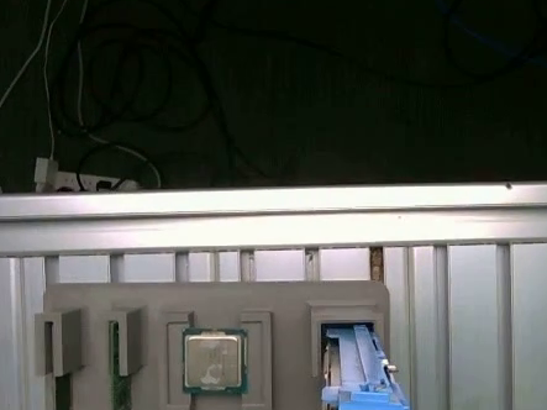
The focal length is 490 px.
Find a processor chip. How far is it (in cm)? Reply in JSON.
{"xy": [214, 356], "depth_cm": 28.1}
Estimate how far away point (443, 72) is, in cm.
114.0
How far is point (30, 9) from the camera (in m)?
1.121
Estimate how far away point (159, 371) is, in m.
0.284
